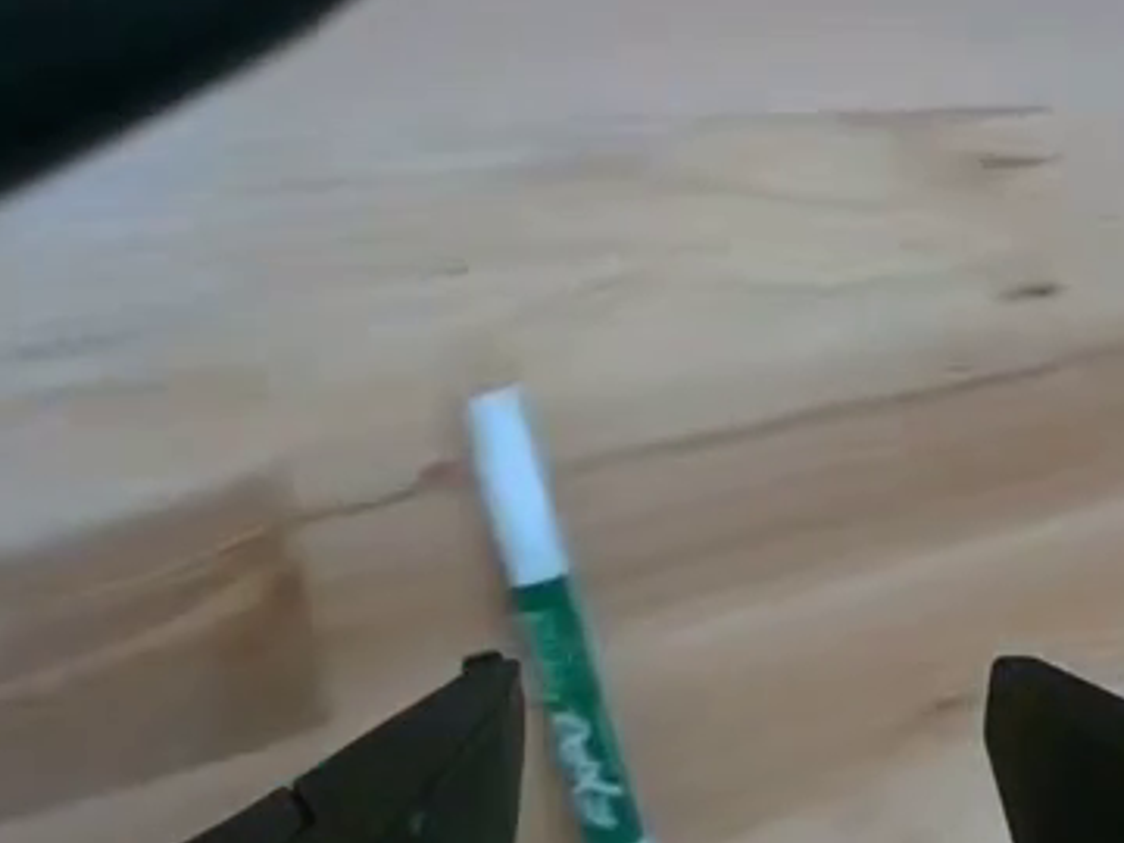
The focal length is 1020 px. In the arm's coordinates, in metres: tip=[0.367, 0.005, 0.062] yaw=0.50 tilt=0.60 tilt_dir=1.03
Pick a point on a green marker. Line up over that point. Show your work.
Green marker: at (566, 722)
Going straight down, the gripper lands at: (543, 634)
Gap right in the picture ~ 0.004 m
Gap up in the picture ~ -0.015 m
Picture right, in the arm's axes = (cos(yaw), sin(yaw)) = (cos(0.50), sin(0.50)) = (0.878, 0.479)
Picture up, in the arm's axes = (-sin(yaw), cos(yaw)) = (-0.479, 0.878)
Move = gap right * picture right + gap up * picture up = 0.004 * (0.878, 0.479) + (-0.015) * (-0.479, 0.878) = (0.011, -0.011) m
Goal = tip + move = (0.367, 0.005) + (0.011, -0.011) = (0.378, -0.006) m
Length of the move = sqrt(0.011**2 + (-0.011)**2) = 0.016 m
Lined up before the move (within 0.02 m)? 0.016 < 0.02, so yes
